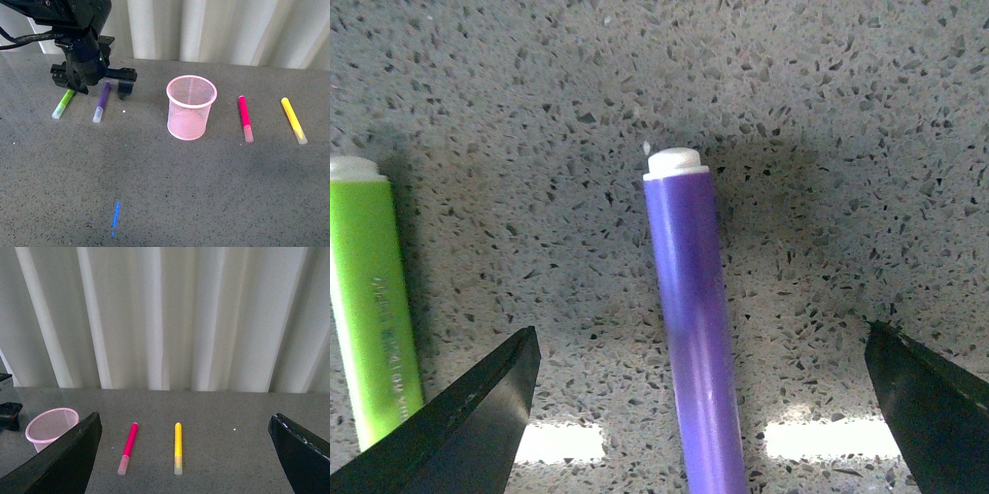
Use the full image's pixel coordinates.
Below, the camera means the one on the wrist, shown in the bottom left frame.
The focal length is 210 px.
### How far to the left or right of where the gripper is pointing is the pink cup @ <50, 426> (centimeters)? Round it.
left 23

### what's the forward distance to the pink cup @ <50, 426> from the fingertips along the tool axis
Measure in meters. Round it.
0.22

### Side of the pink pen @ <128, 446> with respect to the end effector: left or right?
left

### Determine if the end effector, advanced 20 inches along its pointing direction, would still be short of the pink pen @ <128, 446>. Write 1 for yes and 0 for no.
0

